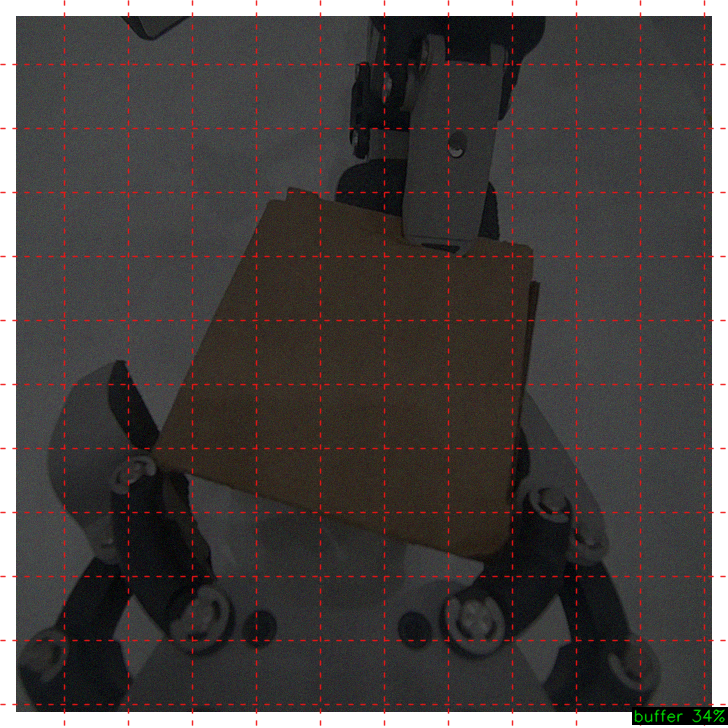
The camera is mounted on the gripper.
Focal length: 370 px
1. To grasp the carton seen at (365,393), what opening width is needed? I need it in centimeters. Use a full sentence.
Width-wise, the carton seen at (365,393) comes in at 8.2 centimetres.
